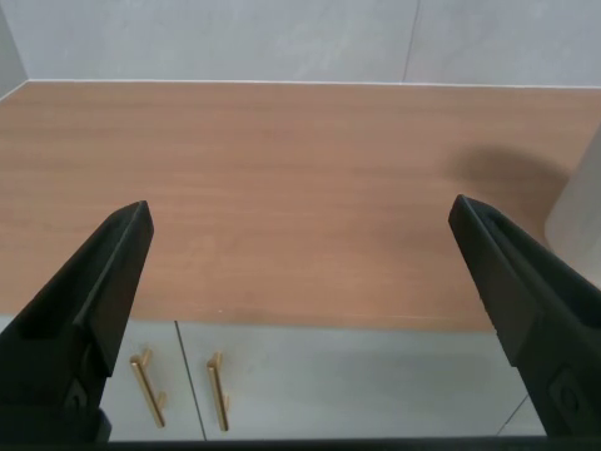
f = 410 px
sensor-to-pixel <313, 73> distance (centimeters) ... 83.0
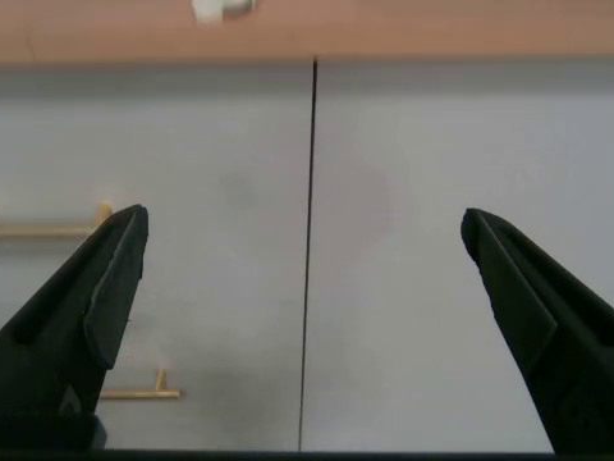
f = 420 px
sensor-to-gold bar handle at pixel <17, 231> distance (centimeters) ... 32.1
